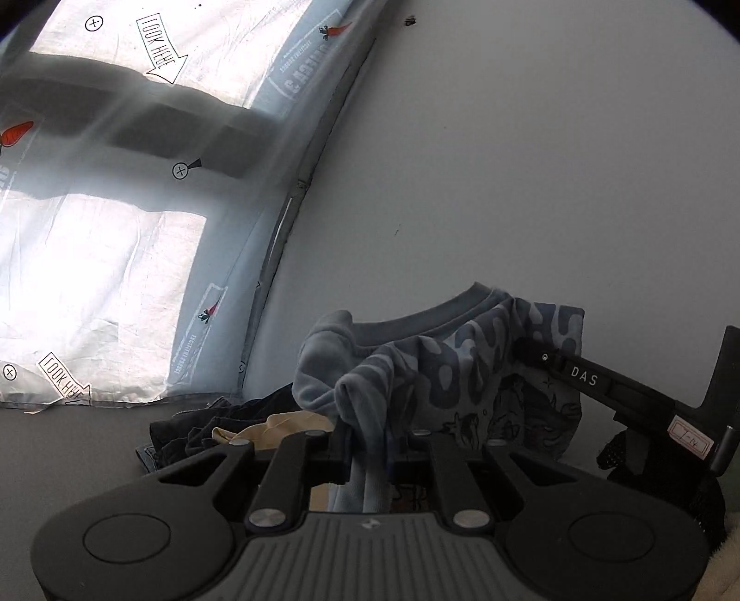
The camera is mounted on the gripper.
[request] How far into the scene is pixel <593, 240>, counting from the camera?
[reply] 11.7 inches, roughly.
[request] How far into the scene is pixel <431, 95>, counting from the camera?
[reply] 16.9 inches, roughly.
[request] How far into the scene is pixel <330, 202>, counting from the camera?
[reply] 22.1 inches, roughly.
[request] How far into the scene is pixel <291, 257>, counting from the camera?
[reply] 24.6 inches, roughly.
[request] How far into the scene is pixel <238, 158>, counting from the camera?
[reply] 18.9 inches, roughly.
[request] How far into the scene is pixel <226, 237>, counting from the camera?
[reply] 21.3 inches, roughly.
